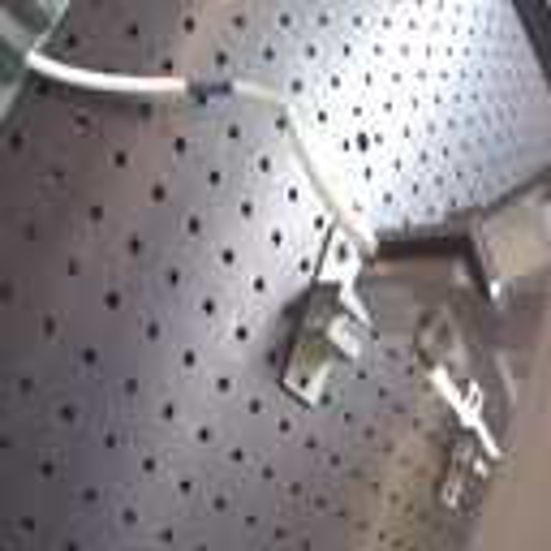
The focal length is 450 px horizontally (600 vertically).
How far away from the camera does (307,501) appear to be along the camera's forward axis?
29.0cm

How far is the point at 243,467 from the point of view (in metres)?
0.262

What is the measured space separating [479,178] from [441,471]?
21.1cm

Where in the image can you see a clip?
(333, 325)

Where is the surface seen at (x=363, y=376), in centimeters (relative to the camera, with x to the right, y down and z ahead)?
(6.0, 5.3, 31.9)

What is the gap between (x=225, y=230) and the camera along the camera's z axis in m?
0.255

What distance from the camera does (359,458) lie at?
31.6 centimetres

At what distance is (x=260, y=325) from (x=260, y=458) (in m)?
0.062

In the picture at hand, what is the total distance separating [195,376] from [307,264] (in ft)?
0.305

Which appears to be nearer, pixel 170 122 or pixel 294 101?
pixel 170 122

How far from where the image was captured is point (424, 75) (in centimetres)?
35.9

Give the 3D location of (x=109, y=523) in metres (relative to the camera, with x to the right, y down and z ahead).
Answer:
(-0.090, 0.097, 0.216)

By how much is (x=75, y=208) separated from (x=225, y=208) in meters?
0.085

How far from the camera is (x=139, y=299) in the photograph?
22.6 centimetres

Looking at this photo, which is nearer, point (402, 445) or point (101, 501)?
point (101, 501)

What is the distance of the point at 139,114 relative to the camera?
22.5 centimetres

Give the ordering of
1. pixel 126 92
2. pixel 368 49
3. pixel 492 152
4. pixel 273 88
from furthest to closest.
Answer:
1. pixel 492 152
2. pixel 368 49
3. pixel 273 88
4. pixel 126 92

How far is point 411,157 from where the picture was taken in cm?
34.5
